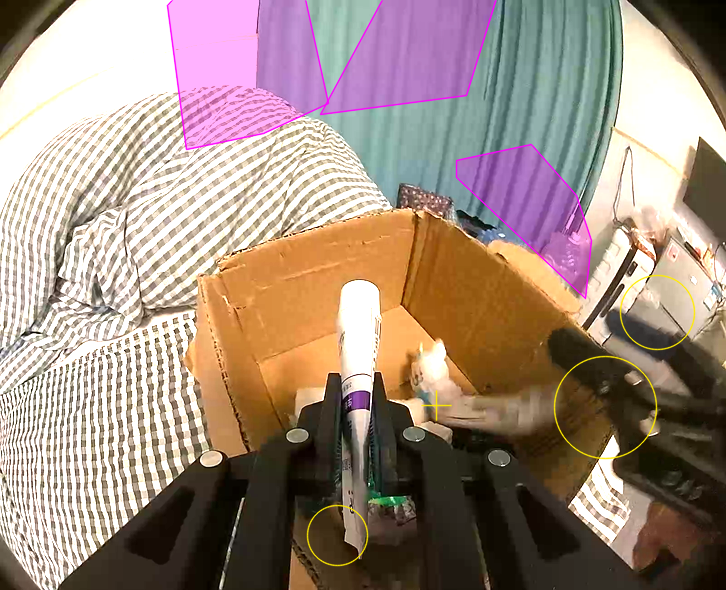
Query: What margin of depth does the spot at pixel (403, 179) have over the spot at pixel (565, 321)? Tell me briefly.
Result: 1.516 meters.
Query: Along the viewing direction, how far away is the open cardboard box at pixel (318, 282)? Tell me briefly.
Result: 0.286 meters, roughly.
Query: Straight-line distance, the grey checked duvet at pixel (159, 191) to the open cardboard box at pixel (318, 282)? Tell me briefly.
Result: It's about 0.256 meters.
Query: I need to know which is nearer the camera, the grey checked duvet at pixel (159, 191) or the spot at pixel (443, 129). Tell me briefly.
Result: The grey checked duvet at pixel (159, 191), I think.
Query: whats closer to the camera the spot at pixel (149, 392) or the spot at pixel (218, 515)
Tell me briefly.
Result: Looks like the spot at pixel (218, 515).
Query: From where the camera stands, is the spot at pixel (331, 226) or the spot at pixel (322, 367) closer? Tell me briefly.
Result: Pretty sure it's the spot at pixel (331, 226).
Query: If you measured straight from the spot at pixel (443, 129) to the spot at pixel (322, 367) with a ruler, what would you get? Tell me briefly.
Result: Somewhere around 1.827 meters.
